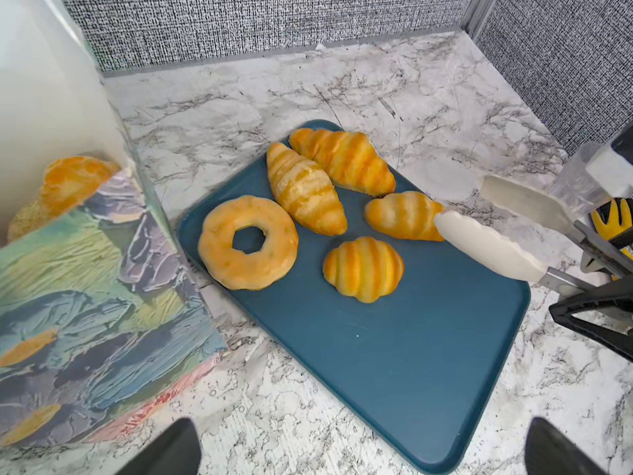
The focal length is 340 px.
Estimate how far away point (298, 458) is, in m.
0.32
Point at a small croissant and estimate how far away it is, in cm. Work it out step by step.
Pixel: (362, 266)
Edge pixels: (328, 254), (398, 282)
Span in the image = √((398 − 328)² + (282 − 254)²) = 75 px
Real span ≈ 8.3 cm
Distance = focal length × real span / span in the image = 340 × 8.3 / 75 = 37.6 cm
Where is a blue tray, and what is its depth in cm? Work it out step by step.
Pixel: (410, 354)
Edge pixels: (314, 232), (490, 393)
Span in the image = √((490 − 314)² + (393 − 232)²) = 239 px
Real span ≈ 26.3 cm
Distance = focal length × real span / span in the image = 340 × 26.3 / 239 = 37.4 cm
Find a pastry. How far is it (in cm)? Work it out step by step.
Pixel: (304, 193)
Edge pixels: (267, 153), (345, 231)
Span in the image = √((345 − 267)² + (231 − 153)²) = 110 px
Real span ≈ 13.4 cm
Distance = focal length × real span / span in the image = 340 × 13.4 / 110 = 41.4 cm
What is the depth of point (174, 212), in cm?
39.8
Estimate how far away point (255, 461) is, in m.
0.31
